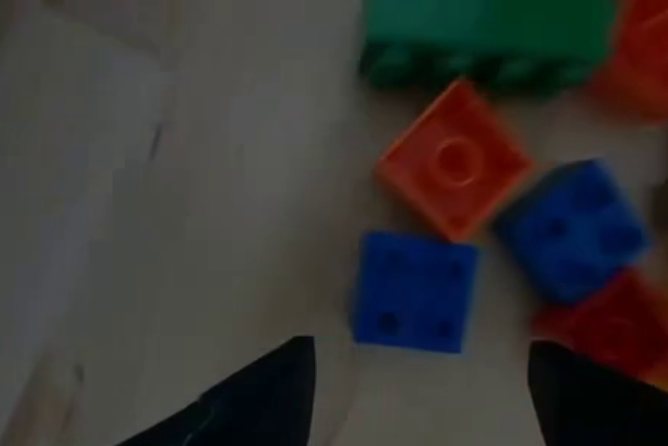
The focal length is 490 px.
(1) Cutting away the image from the top down, is the small blue studded brick @ <418, 271> gone before the orange brick @ <455, 164>?
A. no
B. yes
Solution: A
(2) Cutting away the image from the bottom up, is the orange brick @ <455, 164> gone before the small blue studded brick @ <418, 271>?
A. no
B. yes
Solution: A
